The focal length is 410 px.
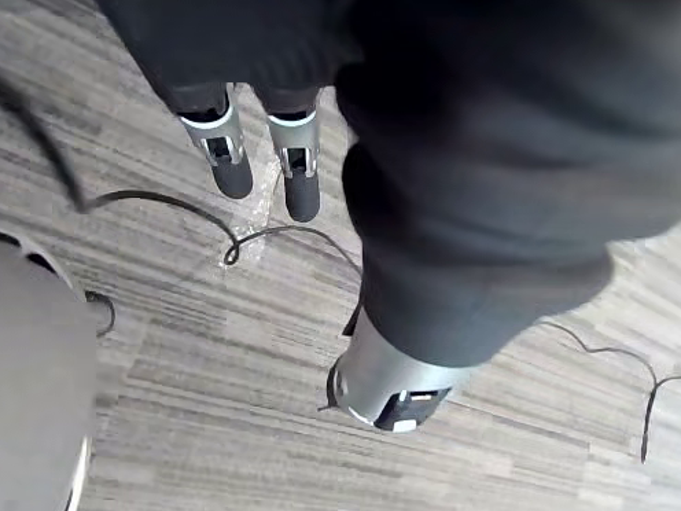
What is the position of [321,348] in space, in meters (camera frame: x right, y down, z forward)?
(-0.031, 0.154, 0.684)

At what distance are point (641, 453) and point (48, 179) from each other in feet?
4.559

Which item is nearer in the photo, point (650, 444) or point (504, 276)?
point (504, 276)

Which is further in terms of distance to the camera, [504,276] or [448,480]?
[448,480]

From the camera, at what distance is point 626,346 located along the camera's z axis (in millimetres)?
1002

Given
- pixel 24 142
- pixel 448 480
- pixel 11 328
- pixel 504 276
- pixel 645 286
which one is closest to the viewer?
pixel 504 276

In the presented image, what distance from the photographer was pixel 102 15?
1.975 feet

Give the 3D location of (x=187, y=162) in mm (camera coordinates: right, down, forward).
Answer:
(-229, -138, 635)

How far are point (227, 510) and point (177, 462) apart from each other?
0.112 meters

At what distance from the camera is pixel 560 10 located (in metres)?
0.045

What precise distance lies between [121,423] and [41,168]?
365mm

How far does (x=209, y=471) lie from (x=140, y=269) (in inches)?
12.50

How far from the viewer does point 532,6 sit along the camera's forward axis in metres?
0.046

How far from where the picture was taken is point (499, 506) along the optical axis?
84.4cm

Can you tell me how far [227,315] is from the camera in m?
0.623

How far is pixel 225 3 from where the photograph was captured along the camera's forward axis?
0.214 feet

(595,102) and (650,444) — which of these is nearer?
(595,102)

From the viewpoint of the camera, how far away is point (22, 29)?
22.30 inches

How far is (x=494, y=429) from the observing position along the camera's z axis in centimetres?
83.7

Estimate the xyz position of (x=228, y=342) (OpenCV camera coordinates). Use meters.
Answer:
(-0.169, 0.132, 0.625)

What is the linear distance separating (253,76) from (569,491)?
115.5cm

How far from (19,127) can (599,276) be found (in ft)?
2.299

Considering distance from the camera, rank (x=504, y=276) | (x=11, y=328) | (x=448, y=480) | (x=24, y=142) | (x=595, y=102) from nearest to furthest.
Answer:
(x=595, y=102) < (x=504, y=276) < (x=11, y=328) < (x=24, y=142) < (x=448, y=480)
